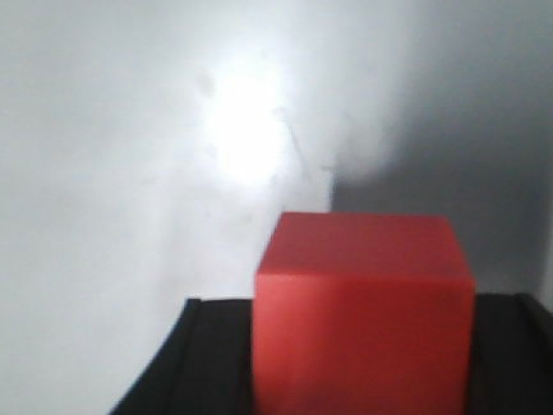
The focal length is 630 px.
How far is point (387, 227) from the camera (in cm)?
12.8
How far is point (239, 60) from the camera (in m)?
0.194
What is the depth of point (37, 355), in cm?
20.6
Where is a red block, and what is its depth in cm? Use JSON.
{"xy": [364, 301], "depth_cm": 10.0}
